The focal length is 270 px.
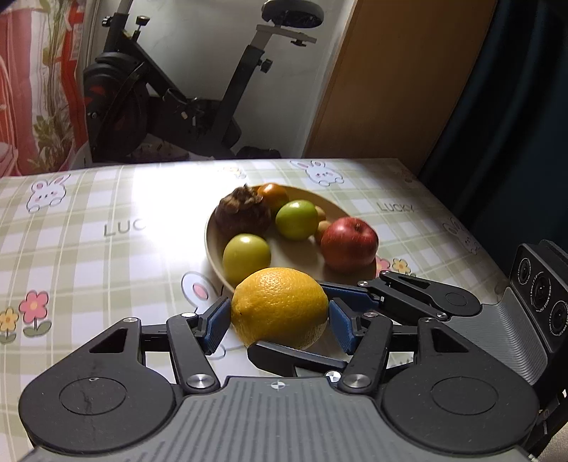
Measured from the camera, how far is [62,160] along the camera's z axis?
0.65m

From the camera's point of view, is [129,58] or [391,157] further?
[129,58]

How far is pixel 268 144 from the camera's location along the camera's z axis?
1311 mm

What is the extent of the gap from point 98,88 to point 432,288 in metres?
1.24

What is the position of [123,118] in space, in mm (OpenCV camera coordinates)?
(-642, -506, 883)

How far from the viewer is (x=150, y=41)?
878mm

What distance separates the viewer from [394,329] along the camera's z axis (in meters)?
0.10

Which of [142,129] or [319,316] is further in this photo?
[142,129]

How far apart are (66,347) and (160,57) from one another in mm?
1286

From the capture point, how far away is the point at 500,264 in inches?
16.87

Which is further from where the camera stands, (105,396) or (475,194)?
(475,194)

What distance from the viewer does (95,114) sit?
2.789 feet

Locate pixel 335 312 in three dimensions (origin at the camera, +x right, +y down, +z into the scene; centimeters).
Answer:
(2.9, 3.7, 12.9)

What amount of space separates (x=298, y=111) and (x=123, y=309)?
1.22 meters

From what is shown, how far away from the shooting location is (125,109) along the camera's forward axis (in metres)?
0.85

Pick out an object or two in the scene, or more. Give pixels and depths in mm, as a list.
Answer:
- tan plate [209,234]: 270 mm
- wooden panel [390,88]: 499 mm
- exercise bike [141,100]: 840 mm
- yellow orange [280,306]: 132 mm
- small orange-brown fruit [273,195]: 310 mm
- dark mangosteen [243,211]: 262 mm

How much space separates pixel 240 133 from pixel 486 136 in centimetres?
86.9

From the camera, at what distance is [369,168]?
52.7 cm
